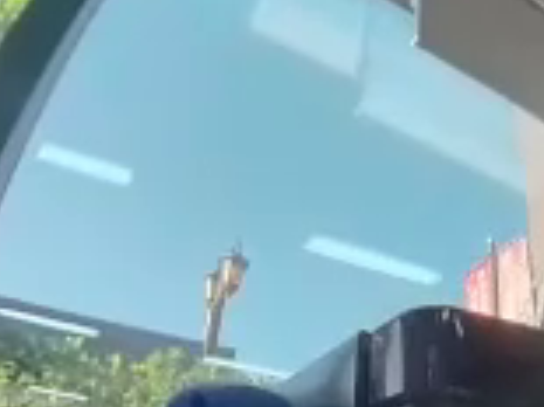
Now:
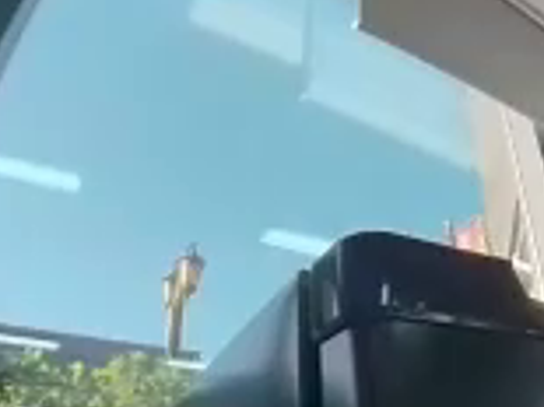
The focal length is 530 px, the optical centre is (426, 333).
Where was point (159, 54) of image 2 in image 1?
[218, 58]
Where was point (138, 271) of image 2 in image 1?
[182, 272]
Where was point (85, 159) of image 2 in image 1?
[139, 155]
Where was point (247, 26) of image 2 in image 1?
[306, 35]
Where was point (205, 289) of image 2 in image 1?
[245, 291]
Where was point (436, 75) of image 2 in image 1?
[490, 96]
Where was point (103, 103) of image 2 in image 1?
[160, 103]
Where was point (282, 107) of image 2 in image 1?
[335, 118]
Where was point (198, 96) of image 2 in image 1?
[254, 102]
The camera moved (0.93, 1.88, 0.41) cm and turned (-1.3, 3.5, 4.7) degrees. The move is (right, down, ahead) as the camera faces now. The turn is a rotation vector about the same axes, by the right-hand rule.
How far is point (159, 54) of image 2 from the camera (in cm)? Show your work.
In image 1: (218, 58)
Lens distortion: too large to triangulate
Depth ≈ 109.2 cm
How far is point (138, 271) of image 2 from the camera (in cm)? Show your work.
In image 1: (182, 272)
Lens distortion: too large to triangulate
Depth ≈ 95.0 cm
